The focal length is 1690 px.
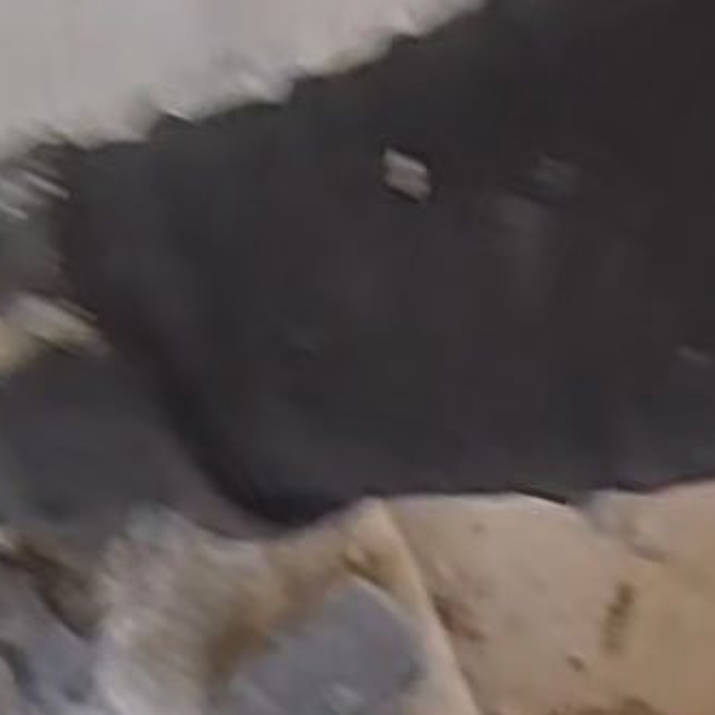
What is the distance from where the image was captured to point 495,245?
0.279 m

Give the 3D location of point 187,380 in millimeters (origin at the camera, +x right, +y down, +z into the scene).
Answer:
(-29, 4, 286)

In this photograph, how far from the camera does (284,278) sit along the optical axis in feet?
0.922

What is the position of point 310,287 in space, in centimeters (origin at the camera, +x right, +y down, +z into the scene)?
(-0.8, -1.2, 28.1)

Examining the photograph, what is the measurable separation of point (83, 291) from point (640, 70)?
0.357 feet

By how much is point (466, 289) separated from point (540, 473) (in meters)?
0.044

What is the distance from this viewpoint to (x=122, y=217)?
28.2cm

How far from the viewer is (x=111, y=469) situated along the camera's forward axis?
0.300 m

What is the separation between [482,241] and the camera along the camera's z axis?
279 mm

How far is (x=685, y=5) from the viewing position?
303 millimetres

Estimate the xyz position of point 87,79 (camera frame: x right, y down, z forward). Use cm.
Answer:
(-12.8, -13.2, 80.0)

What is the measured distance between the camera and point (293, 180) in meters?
0.285

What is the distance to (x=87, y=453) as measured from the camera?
296 mm

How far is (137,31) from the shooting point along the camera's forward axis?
807 millimetres

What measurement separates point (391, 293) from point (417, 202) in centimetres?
1.6
